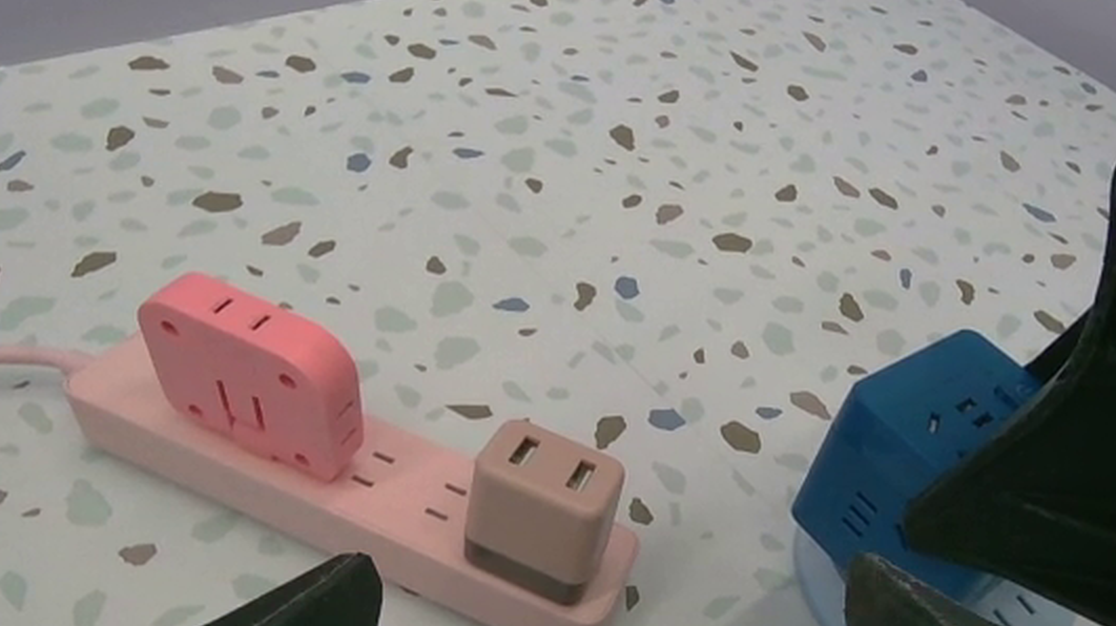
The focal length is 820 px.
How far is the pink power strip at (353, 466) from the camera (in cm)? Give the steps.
True size ≈ 4.8 cm
Edges: (317, 547), (375, 419)
Apparent size = √((375 - 317)² + (547 - 419)²) = 141 px
Depth = focal length × true size / apparent size = 820 × 4.8 / 141 = 27.9 cm
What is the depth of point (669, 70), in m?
0.53
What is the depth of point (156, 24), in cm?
47.8
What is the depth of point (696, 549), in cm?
31.3
